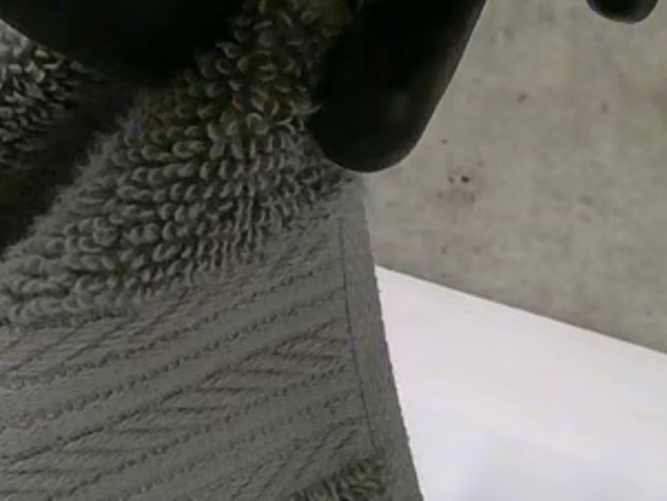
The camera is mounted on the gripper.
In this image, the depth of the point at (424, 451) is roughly 42.6cm.
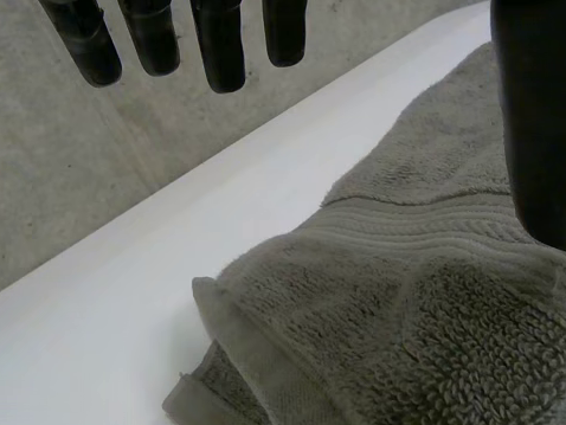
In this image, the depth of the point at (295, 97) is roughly 75.5cm.
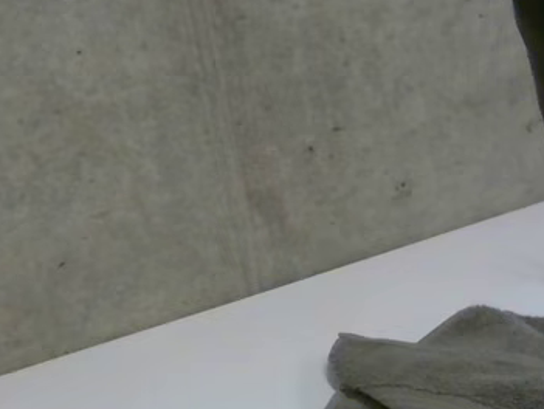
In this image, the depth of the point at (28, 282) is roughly 64.2cm.
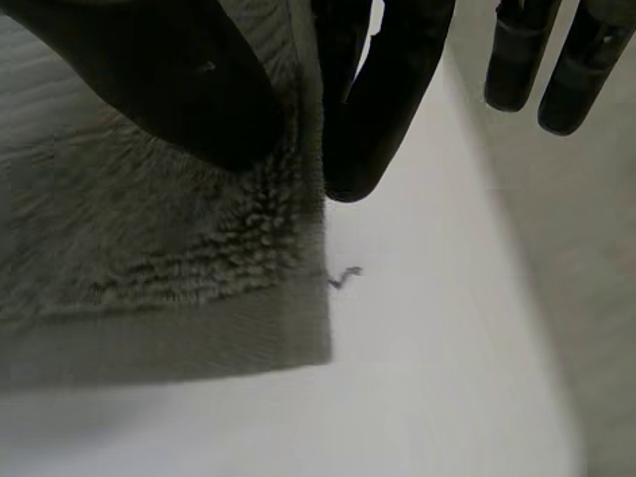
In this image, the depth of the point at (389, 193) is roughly 48.6cm.
